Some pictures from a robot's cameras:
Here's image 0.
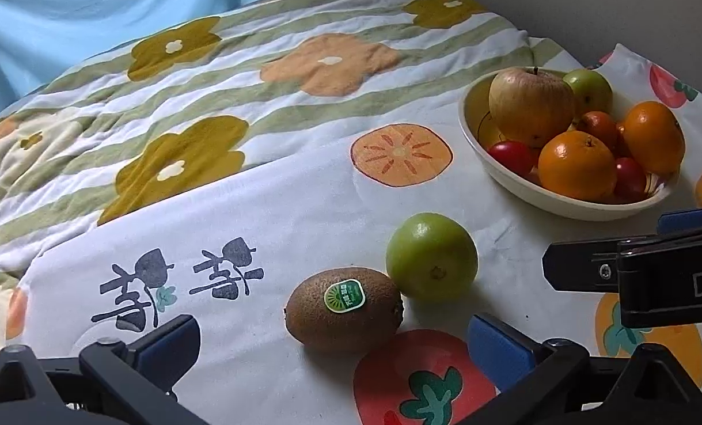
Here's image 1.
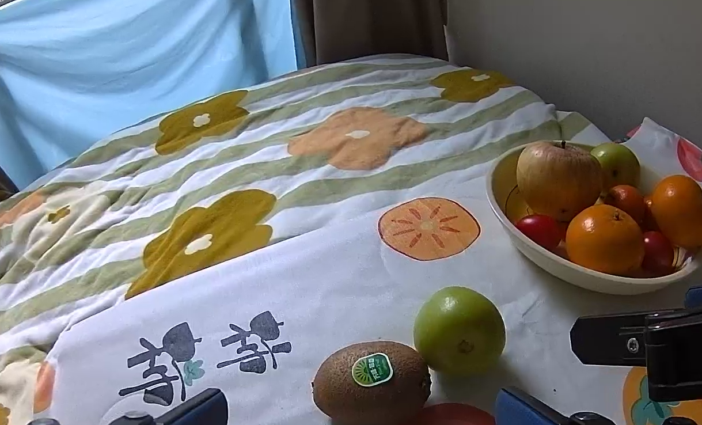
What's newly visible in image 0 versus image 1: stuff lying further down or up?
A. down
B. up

A

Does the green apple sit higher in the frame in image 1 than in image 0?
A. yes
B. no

B

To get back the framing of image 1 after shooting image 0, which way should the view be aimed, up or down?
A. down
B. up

B

